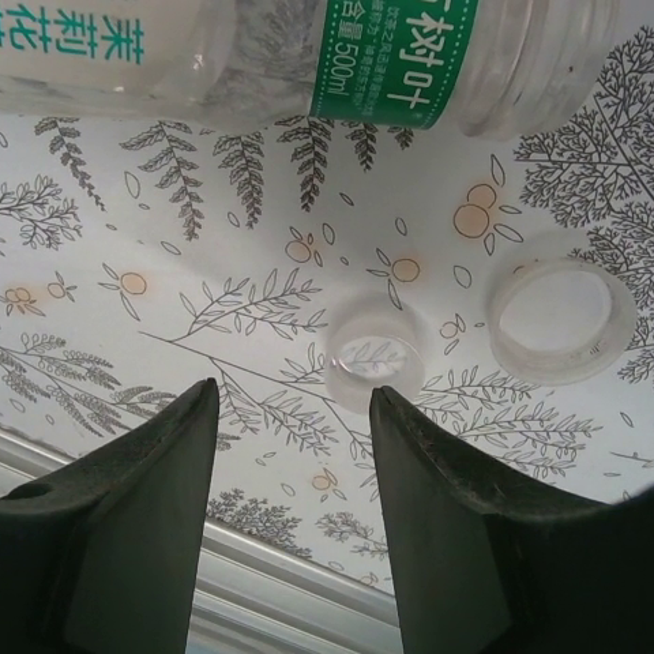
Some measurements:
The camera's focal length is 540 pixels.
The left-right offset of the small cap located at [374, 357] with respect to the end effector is 1.1 inches to the right.
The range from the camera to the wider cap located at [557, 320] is 6.6 inches.
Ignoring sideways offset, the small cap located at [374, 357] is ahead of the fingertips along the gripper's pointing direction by 1.1 inches.
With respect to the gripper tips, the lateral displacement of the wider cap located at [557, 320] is 3.3 inches to the right.
